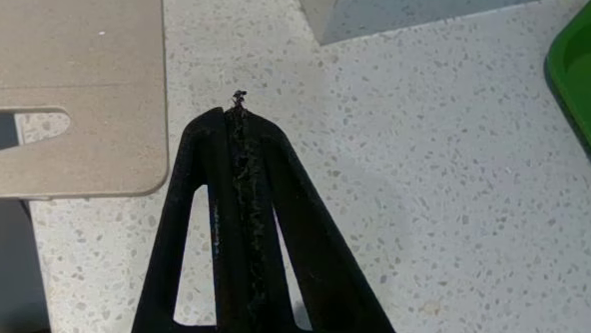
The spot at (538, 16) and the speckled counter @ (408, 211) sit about 6.1 inches from each other.
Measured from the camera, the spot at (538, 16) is 15.8 inches away.
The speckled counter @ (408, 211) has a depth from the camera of 13.0 inches.
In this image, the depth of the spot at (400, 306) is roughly 12.1 inches.
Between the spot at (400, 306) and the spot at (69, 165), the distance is 6.6 inches.
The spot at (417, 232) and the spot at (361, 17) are 4.6 inches apart.
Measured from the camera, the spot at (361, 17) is 14.0 inches away.
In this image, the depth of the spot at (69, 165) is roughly 12.0 inches.
